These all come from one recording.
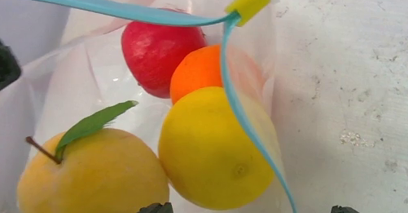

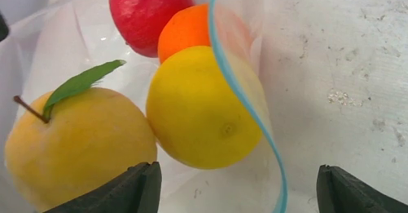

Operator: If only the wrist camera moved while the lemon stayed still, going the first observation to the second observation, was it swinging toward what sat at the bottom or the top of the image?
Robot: The bottom
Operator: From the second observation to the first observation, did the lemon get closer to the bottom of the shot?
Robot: Yes
